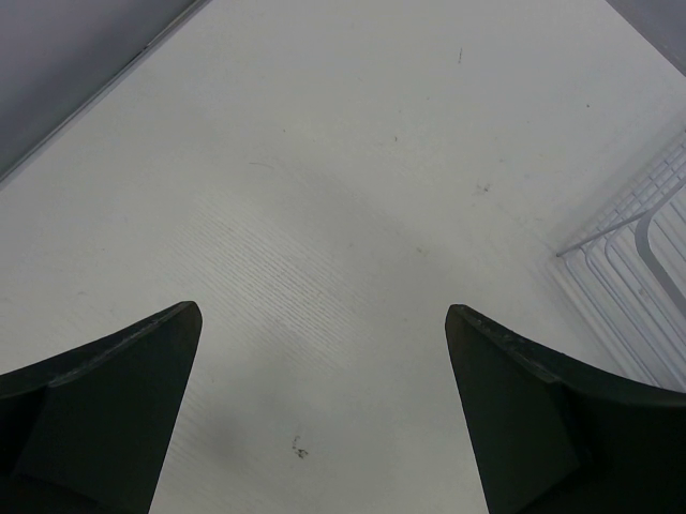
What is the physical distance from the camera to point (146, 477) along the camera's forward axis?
0.111 metres

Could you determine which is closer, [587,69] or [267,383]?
[267,383]

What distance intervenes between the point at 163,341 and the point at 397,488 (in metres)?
0.264

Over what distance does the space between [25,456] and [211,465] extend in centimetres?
24.9

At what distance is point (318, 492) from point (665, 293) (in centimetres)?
37.9

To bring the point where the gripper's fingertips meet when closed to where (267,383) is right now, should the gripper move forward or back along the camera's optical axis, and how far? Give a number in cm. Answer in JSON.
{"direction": "forward", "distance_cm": 15.8}

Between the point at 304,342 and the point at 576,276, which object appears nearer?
the point at 304,342

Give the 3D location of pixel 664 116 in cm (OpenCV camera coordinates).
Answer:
(35.4, -16.1, 45.0)

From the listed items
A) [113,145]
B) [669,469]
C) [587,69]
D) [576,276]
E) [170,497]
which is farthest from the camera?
[587,69]

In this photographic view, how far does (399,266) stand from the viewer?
0.348m

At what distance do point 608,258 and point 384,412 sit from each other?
10.25 inches

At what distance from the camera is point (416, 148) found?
371 millimetres

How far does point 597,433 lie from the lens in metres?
0.064

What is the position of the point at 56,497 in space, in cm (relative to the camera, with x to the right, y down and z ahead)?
(-5.3, 4.4, 7.8)

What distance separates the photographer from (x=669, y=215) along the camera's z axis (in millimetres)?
428

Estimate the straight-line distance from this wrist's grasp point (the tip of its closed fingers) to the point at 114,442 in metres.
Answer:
0.075

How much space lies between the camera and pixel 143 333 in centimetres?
11.1

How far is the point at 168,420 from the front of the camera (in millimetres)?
125

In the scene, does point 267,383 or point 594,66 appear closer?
point 267,383

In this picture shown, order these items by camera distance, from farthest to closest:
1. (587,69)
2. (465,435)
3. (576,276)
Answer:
(587,69), (576,276), (465,435)

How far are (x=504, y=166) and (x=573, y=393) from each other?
35.7 cm

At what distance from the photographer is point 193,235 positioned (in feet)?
1.028

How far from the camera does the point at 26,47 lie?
28.6cm

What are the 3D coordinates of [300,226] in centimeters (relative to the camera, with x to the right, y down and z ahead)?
(-3.0, -3.0, 33.4)

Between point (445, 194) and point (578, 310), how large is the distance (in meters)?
0.164

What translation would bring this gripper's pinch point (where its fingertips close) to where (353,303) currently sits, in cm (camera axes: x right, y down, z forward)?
(1.7, 1.4, 18.3)

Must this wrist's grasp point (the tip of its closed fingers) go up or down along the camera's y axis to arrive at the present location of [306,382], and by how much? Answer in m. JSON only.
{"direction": "down", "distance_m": 0.072}
